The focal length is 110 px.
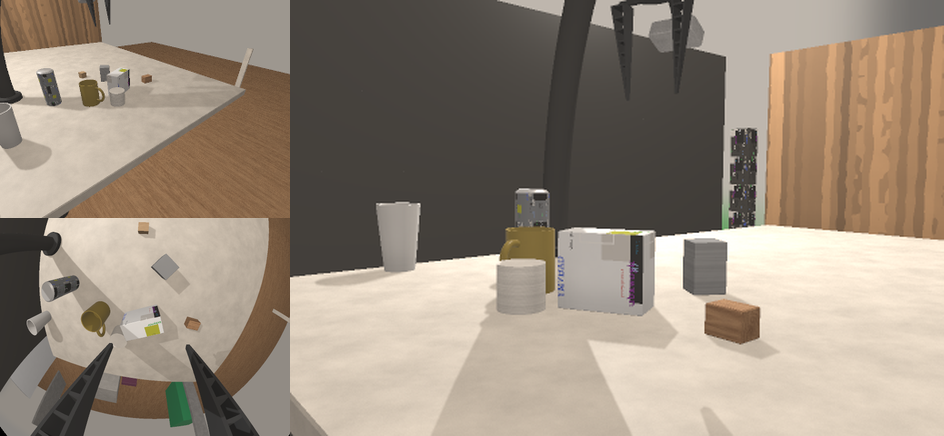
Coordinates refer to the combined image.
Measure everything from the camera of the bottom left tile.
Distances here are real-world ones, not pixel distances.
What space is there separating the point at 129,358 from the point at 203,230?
21.96 inches

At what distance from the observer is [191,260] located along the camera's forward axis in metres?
0.279

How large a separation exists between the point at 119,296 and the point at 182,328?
9.72 inches

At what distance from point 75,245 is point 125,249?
0.173m

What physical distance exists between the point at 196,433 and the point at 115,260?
6.538 ft

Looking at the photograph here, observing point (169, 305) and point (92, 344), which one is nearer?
point (169, 305)

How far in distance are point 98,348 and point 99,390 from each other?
1.237 m

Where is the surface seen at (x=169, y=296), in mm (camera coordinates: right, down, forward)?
(75, -97, 337)

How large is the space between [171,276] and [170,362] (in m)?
0.356

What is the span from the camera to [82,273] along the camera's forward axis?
296 millimetres

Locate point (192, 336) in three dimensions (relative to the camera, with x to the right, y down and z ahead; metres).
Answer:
(0.184, 0.038, 0.413)

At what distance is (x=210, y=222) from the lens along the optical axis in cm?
20.5

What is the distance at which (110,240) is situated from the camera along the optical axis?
24.9 cm

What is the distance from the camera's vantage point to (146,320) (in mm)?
276

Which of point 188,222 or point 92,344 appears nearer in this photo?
point 188,222

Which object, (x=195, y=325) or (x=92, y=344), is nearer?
(x=195, y=325)

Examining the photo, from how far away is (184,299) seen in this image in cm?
34.2

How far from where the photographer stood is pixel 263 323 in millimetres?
1379

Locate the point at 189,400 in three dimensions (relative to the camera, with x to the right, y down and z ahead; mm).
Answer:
(715, 1205, 1476)

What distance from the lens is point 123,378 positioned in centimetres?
164.1

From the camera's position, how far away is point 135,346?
1.425 ft
